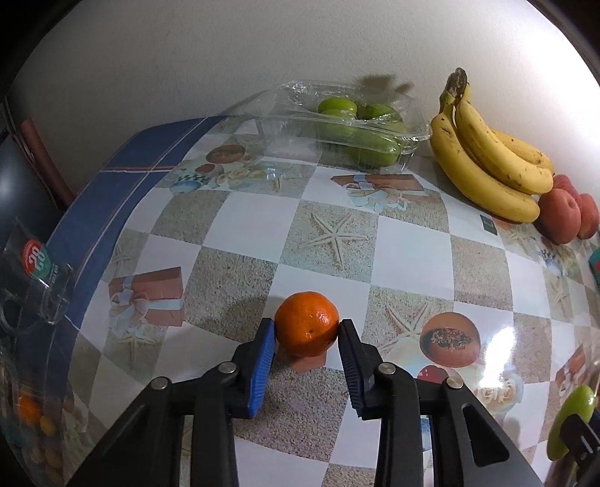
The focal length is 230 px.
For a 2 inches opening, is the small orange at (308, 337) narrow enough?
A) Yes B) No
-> A
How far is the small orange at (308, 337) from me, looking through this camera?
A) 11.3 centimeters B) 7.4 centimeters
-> A
